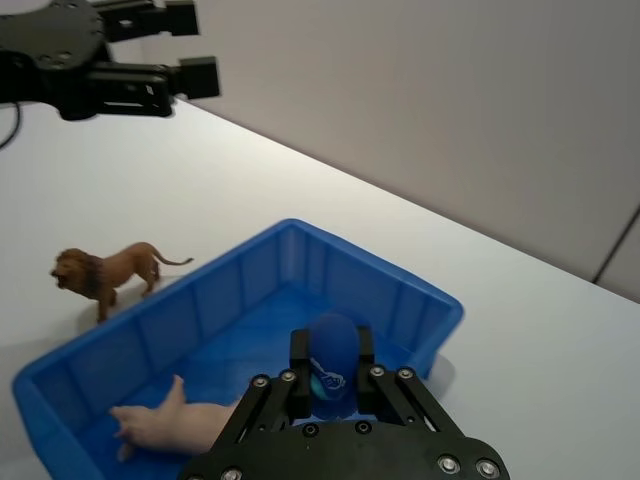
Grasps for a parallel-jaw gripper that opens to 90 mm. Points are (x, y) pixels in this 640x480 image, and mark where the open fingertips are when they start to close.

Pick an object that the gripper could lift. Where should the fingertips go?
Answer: [[64, 316], [110, 250]]

